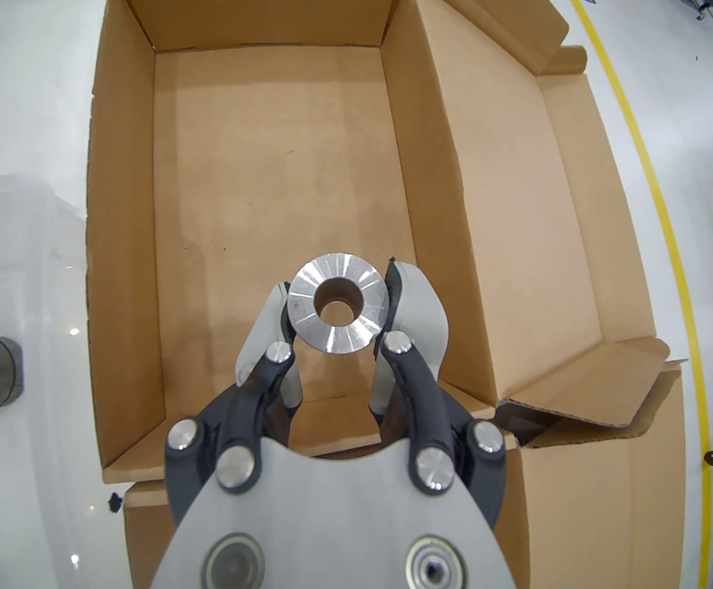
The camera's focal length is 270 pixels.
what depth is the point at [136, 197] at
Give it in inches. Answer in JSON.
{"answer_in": 7.0}
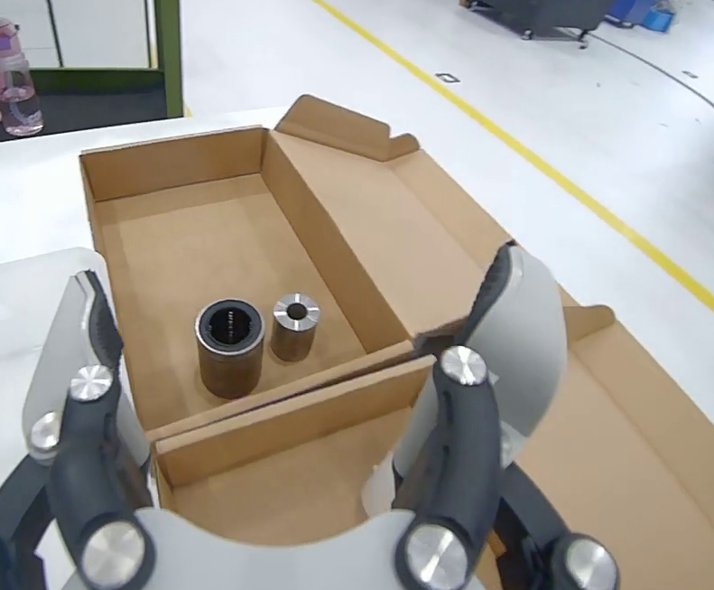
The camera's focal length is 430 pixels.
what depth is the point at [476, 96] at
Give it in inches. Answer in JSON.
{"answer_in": 90.7}
